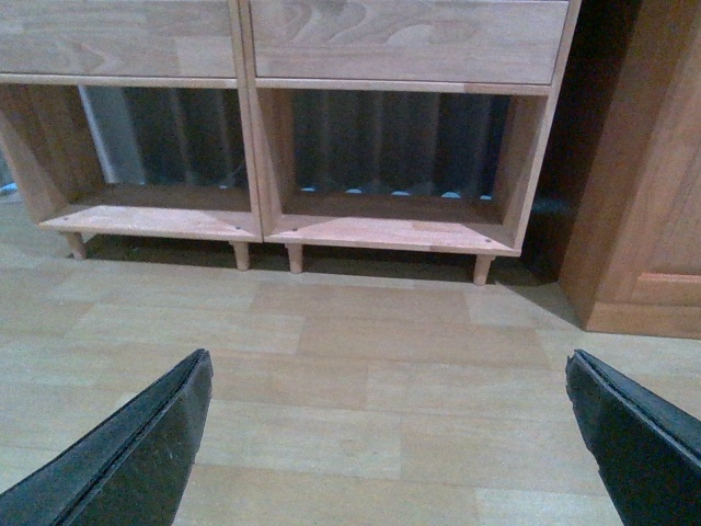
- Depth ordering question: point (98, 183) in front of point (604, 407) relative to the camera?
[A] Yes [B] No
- B
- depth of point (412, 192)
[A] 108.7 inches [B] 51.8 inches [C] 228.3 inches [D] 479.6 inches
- B
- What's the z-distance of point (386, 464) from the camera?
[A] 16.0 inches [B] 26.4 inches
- B
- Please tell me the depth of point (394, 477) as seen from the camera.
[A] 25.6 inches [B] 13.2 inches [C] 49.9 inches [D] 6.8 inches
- A
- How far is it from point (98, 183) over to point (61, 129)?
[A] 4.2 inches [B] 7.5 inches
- B
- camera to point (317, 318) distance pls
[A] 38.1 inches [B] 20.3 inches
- A
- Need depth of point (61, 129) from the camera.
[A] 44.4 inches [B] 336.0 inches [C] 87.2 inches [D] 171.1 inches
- A
